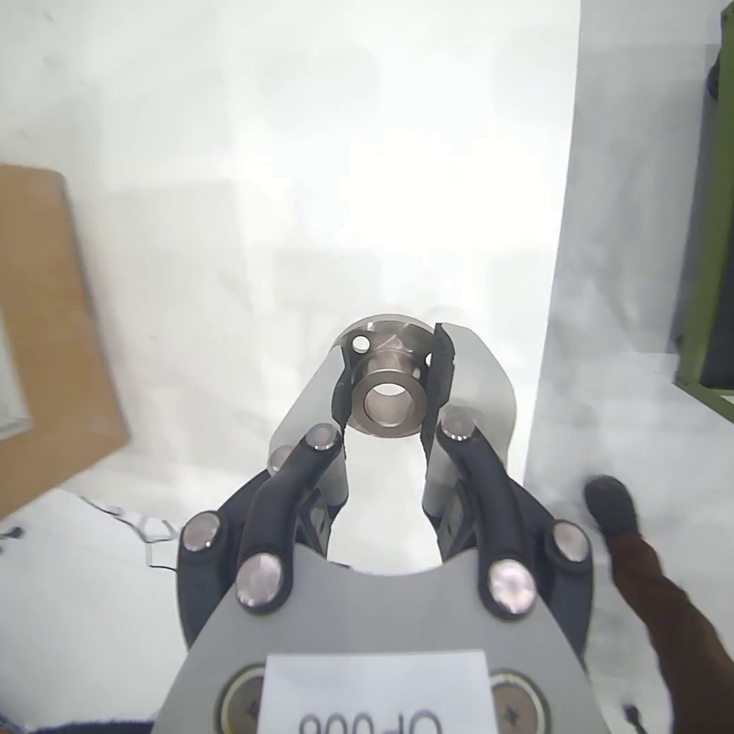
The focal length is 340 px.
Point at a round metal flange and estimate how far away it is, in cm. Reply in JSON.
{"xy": [388, 347], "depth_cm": 12.6}
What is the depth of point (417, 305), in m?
0.20
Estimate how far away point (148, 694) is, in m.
1.68
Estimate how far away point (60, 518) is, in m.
1.45
